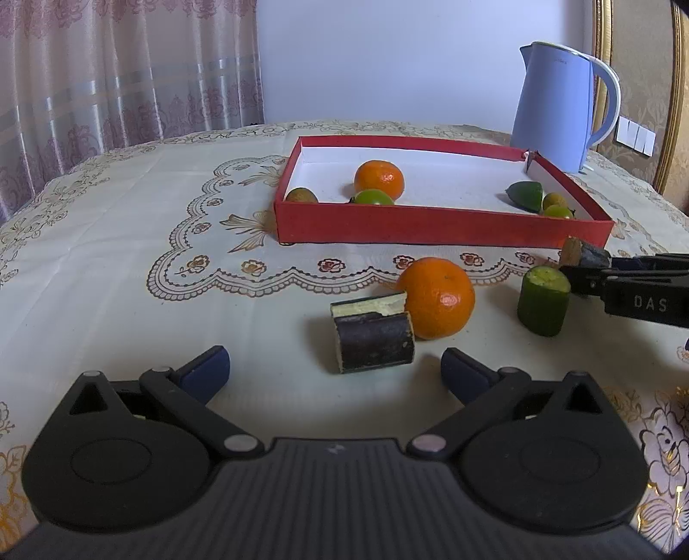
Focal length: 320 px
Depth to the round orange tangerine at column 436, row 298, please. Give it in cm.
15
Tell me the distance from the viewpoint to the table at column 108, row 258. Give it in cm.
22
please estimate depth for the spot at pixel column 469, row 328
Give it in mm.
168
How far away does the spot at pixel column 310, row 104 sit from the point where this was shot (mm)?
1106
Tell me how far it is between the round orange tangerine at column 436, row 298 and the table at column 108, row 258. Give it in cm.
25
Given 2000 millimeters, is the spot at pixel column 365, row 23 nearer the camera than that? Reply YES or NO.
YES
